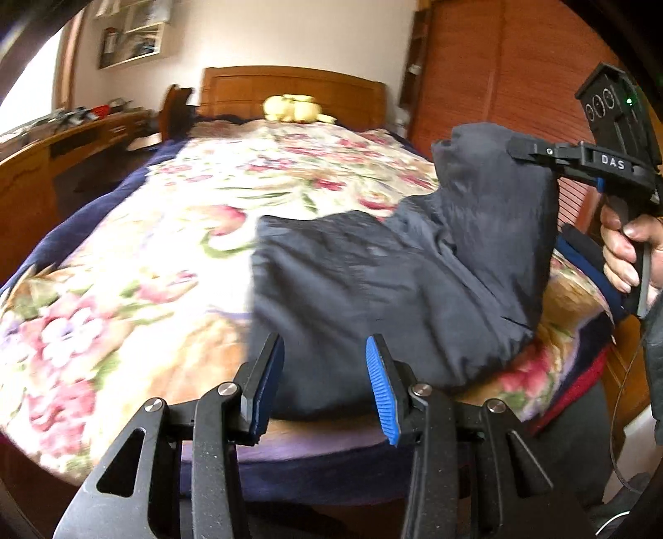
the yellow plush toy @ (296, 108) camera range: 131.3 centimeters
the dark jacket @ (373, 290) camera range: 23.7 centimeters
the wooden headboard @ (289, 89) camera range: 138.7 centimeters
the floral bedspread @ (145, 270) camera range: 28.5 centimeters
